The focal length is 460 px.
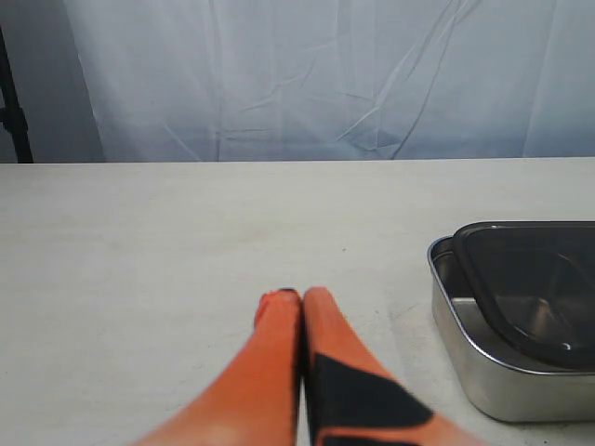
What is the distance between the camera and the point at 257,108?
0.728m

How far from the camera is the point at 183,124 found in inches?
29.14

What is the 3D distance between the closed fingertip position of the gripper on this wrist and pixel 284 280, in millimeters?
326

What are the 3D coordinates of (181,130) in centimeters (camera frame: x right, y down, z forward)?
(-18.6, -11.6, 74.5)

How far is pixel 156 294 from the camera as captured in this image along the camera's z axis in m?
0.426

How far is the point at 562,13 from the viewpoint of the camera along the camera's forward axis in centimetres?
66.2

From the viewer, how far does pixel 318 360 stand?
8.2cm

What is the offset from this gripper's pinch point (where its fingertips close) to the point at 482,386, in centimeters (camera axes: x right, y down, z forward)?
(12.1, 9.0, 18.5)

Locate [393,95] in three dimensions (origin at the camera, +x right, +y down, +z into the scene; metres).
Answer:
(0.153, -0.168, 0.721)

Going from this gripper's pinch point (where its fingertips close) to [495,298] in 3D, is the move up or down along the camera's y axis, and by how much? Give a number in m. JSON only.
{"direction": "down", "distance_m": 0.034}

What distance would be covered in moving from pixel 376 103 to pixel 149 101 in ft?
1.170

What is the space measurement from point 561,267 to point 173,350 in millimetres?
333

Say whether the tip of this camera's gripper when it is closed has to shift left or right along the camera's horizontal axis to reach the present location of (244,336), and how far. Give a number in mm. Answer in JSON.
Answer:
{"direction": "left", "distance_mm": 44}

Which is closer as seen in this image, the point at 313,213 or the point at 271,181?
the point at 313,213

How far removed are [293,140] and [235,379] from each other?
2.274 feet

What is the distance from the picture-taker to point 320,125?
74.4 cm

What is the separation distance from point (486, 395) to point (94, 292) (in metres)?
0.340

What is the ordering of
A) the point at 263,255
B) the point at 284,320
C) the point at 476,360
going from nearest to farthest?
the point at 284,320 → the point at 476,360 → the point at 263,255

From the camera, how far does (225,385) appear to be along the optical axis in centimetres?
7.4

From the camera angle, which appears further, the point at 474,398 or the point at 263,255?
the point at 263,255

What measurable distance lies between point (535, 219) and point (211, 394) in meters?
0.559

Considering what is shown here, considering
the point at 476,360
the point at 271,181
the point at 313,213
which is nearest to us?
the point at 476,360

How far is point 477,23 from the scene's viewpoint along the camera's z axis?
66.7 cm

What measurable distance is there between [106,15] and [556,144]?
2.394ft

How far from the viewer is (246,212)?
558mm

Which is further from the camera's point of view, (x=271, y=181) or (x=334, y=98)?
(x=334, y=98)

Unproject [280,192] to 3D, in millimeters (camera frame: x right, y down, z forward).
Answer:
(-21, -12, 603)
